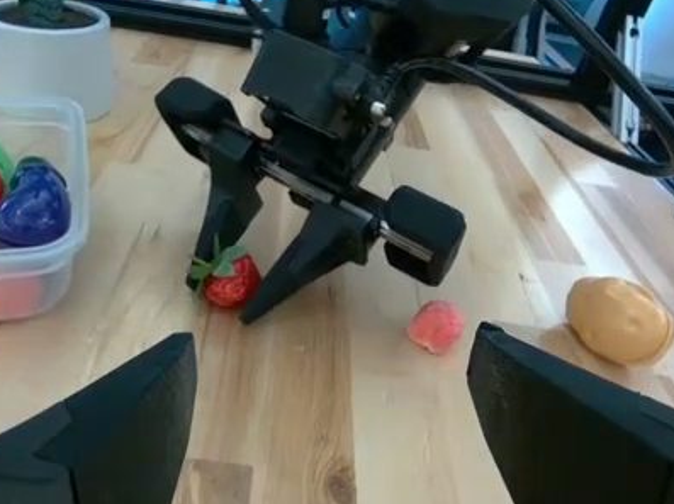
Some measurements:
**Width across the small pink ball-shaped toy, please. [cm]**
2.5

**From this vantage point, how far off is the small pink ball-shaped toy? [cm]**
29.5

